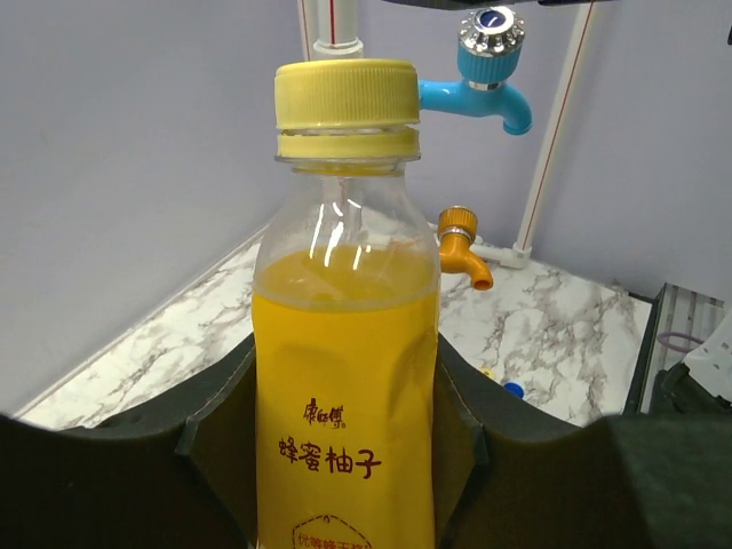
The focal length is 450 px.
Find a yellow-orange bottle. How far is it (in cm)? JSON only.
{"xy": [344, 308], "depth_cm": 8.8}
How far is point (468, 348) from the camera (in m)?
0.70
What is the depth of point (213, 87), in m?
0.72
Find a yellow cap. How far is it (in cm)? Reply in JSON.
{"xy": [344, 94], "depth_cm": 8.2}
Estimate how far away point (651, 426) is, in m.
0.03
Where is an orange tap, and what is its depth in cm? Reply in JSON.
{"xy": [459, 222], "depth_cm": 42.5}
